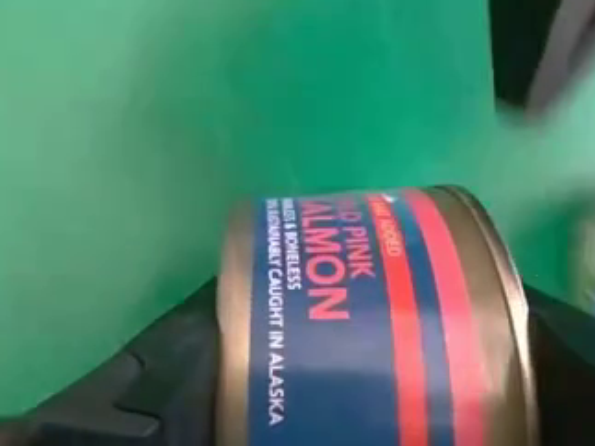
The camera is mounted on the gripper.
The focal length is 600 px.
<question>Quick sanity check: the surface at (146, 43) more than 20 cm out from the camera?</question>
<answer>Nope.</answer>
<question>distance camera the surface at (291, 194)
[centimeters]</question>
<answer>17.8 cm.</answer>
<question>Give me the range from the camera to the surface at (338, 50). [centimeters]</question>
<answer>19.5 cm.</answer>
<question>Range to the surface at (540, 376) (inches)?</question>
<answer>3.1 in.</answer>
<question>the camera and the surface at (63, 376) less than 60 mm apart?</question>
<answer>Nope.</answer>
